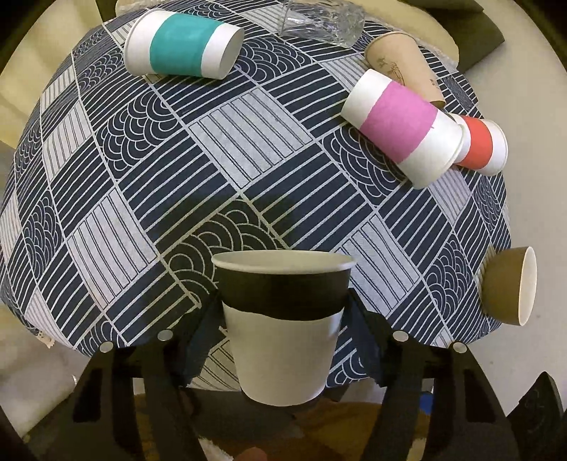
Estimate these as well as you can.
camera depth of the spot at [369, 118] (cm) = 13.8
upright black-and-white cup pixel = [281, 326]
depth at the patterned tablecloth at [226, 149] (cm) = 15.3
